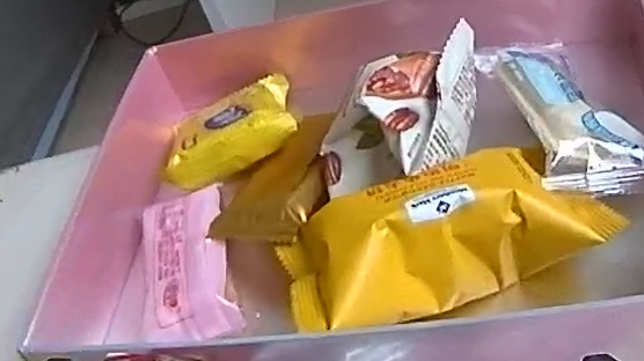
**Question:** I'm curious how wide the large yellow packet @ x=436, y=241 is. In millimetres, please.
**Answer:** 47 millimetres

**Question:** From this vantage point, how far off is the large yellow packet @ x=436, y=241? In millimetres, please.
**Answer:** 287 millimetres

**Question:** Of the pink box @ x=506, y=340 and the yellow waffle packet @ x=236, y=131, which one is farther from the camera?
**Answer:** the yellow waffle packet

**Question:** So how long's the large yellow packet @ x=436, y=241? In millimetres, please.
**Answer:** 106 millimetres

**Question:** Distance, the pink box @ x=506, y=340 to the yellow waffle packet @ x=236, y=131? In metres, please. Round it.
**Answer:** 0.16 metres

